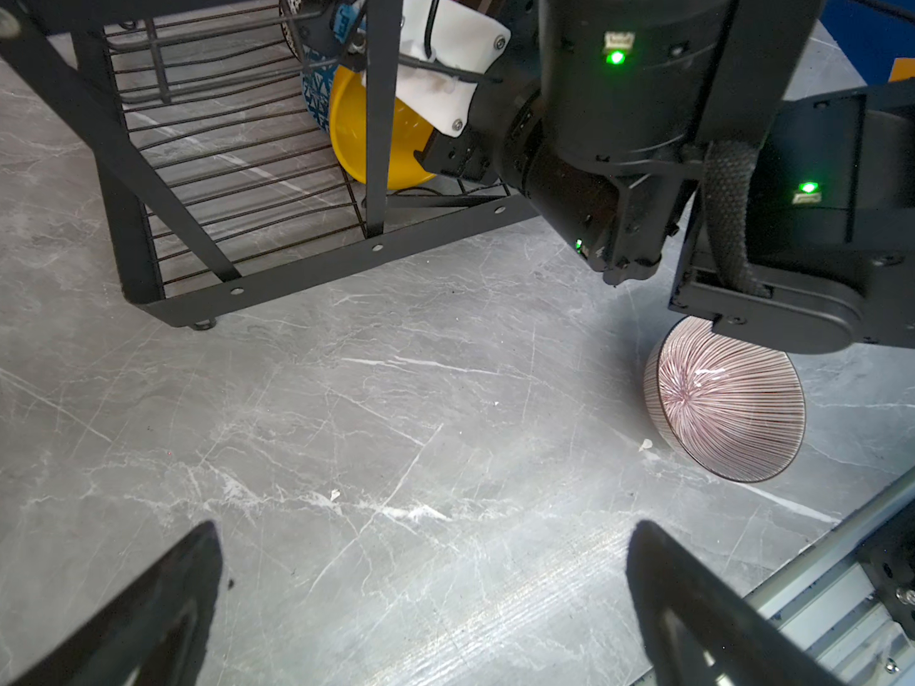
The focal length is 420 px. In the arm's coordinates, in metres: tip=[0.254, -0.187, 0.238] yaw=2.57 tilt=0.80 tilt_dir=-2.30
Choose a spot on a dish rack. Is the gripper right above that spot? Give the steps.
Dish rack: at (240, 216)
Going straight down, the gripper lands at: (385, 482)
Offset right in the image ≈ -0.123 m
Offset up in the image ≈ 0.191 m
Image right, in the arm's axes = (cos(yaw), sin(yaw)) = (cos(2.57), sin(2.57)) = (-0.841, 0.541)
Image up, in the arm's axes = (-sin(yaw), cos(yaw)) = (-0.541, -0.841)
Move = offset right × image right + offset up × image up = -0.123 × (-0.841, 0.541) + 0.191 × (-0.541, -0.841) = (0.000, -0.227) m
Target = tip + move = (0.254, -0.187) + (0.000, -0.227) = (0.254, -0.414) m
Length of the move = √(0.000² + (-0.227)²) = 0.227 m
Lined up (within 0.02 m)? 0.227 ≥ 0.02, so no
